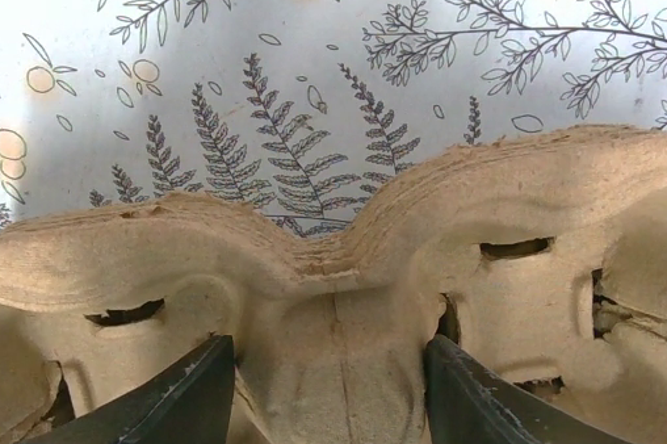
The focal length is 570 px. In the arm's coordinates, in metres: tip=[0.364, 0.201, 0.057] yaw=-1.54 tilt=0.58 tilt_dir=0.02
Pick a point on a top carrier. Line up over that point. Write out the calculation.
Top carrier: pixel (345, 272)
Where the gripper would land: (326, 348)
Gap right in the picture: about 0.005 m
Gap up in the picture: about 0.025 m
Picture right, in the arm's axes = (cos(yaw), sin(yaw)) = (cos(-1.54), sin(-1.54)) = (0.031, -1.000)
Picture up, in the arm's axes = (-sin(yaw), cos(yaw)) = (1.000, 0.031)
Move = gap right * picture right + gap up * picture up = 0.005 * (0.031, -1.000) + 0.025 * (1.000, 0.031) = (0.025, -0.004) m
New position = tip + move = (0.364, 0.201) + (0.025, -0.004) = (0.389, 0.197) m
Distance to move = sqrt(0.025^2 + (-0.004)^2) = 0.025 m
Lined up to begin with (within 0.02 m)? 0.025 >= 0.02, so no
